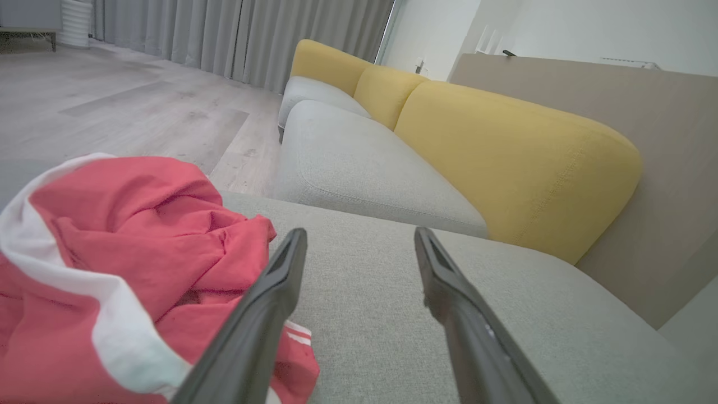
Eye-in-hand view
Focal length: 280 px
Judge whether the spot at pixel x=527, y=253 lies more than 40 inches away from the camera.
No
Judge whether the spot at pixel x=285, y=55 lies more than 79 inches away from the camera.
Yes
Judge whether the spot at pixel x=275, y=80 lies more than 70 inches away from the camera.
Yes
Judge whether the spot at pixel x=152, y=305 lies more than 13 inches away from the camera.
No
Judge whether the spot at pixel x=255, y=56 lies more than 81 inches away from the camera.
Yes
